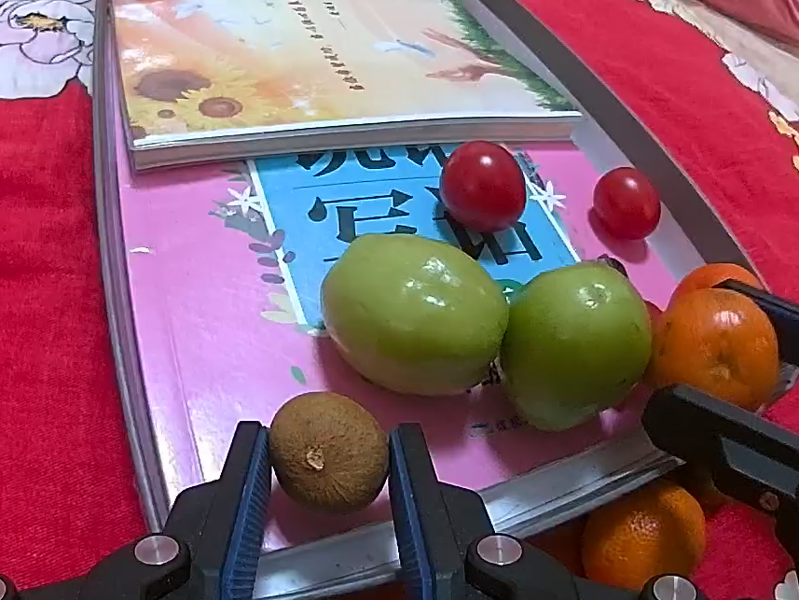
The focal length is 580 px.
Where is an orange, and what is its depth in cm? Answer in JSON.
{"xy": [643, 536], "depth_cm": 12.6}
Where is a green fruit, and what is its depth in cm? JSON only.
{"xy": [416, 316], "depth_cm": 13.4}
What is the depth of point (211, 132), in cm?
18.8
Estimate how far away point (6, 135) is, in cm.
17.9
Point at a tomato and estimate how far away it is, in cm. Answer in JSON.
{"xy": [483, 187], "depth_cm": 18.5}
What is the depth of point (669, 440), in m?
0.120
